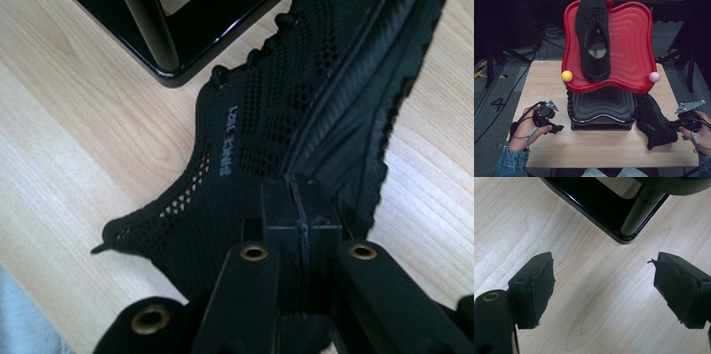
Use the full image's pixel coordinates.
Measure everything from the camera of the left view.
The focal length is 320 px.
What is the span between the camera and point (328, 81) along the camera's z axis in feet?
0.34

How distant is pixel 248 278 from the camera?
0.207 feet

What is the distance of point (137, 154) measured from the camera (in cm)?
21.6

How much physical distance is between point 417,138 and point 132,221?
187 mm

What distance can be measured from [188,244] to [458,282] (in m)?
0.16

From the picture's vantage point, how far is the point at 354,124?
10.1cm

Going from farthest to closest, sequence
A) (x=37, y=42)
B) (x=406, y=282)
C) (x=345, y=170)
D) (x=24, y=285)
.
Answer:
(x=37, y=42) → (x=24, y=285) → (x=345, y=170) → (x=406, y=282)

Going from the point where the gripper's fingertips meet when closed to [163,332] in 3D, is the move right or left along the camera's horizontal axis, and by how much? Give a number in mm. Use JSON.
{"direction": "left", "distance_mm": 30}

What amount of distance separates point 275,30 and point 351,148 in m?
0.16

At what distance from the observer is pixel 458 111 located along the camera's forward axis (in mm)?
210

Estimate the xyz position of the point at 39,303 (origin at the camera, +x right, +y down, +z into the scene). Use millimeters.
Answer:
(-116, 75, 198)

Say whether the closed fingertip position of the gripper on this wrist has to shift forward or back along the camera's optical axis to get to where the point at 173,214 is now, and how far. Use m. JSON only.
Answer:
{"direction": "forward", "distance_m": 0.058}

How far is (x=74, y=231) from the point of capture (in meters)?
0.21

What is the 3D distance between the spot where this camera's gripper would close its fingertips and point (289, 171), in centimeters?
0.8

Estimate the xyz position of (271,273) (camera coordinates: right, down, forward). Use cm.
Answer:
(0.7, 1.9, 6.4)

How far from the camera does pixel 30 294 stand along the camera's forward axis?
0.656 ft

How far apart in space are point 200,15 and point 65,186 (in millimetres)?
146

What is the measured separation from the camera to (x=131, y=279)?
0.650 feet

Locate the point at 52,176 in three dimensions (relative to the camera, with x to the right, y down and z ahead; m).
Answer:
(-0.118, 0.000, 0.216)

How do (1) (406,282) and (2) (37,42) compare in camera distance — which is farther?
(2) (37,42)

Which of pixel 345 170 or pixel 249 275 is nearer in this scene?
pixel 249 275

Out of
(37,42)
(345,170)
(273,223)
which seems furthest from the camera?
(37,42)

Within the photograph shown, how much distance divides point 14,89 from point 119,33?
0.08 meters

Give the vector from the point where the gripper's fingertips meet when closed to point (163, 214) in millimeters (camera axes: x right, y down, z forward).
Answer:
(-56, 13, 61)

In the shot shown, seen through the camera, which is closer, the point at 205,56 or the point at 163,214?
the point at 163,214

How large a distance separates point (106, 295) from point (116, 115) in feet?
0.38

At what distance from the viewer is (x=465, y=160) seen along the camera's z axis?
202mm
